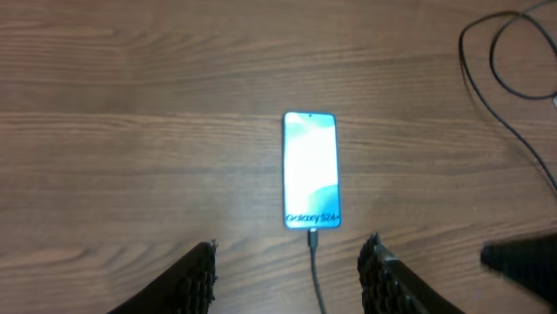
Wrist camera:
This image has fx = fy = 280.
Tell me the width of the phone in the real world. -> It's about 7.7 cm across.
So how long's the phone? -> I'd put the phone at 15.6 cm.
I'd like the distance from the camera to the phone. -> I'd estimate 38.8 cm.
